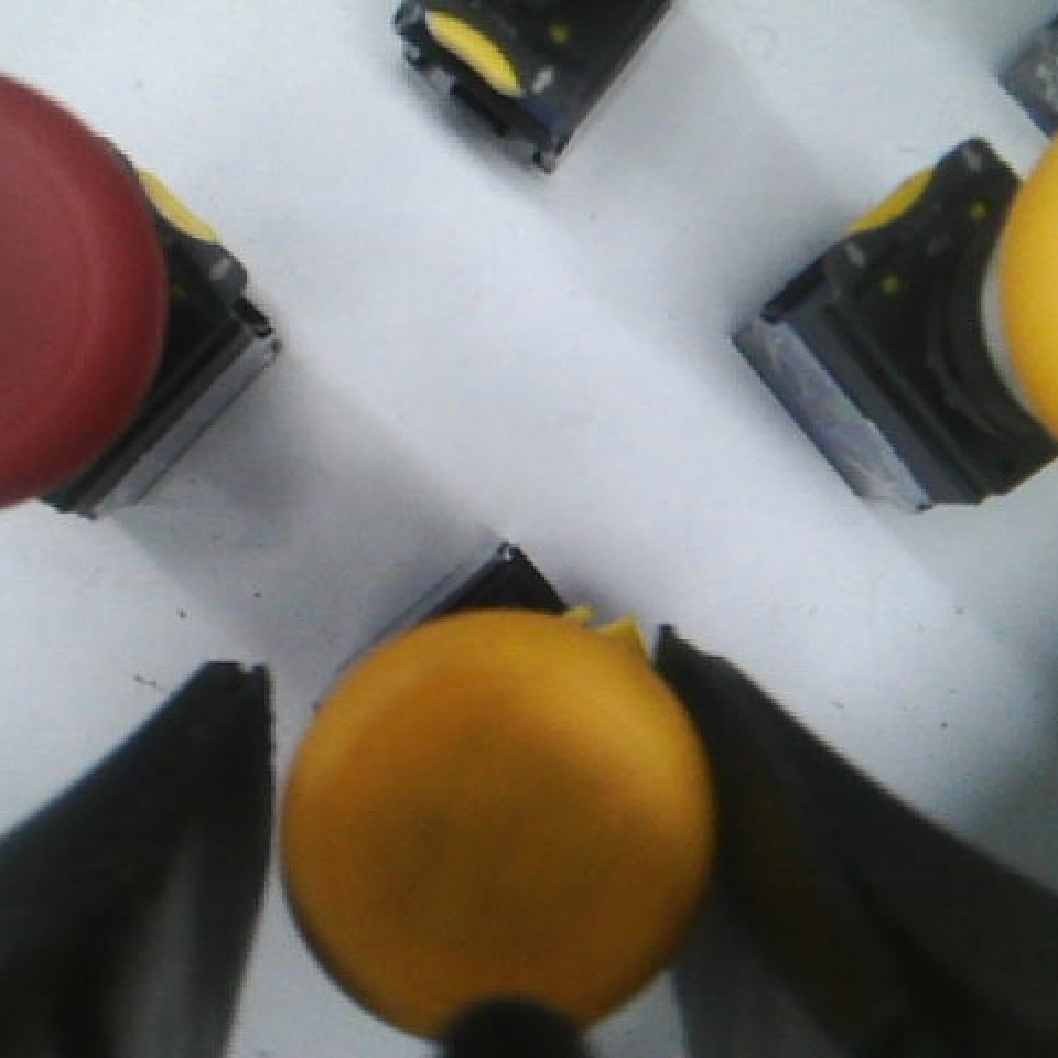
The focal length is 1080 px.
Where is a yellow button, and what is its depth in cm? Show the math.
Location: (497, 836)
Edges: (283, 836), (712, 804)
Apparent size = sqrt((712 - 283)**2 + (836 - 804)**2) = 430 px
Actual size ~ 3.7 cm
Depth = focal length * actual size / apparent size = 1080 * 3.7 / 430 = 9.3 cm
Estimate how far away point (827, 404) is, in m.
0.155
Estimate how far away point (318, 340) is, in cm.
16.6
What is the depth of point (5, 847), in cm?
7.5
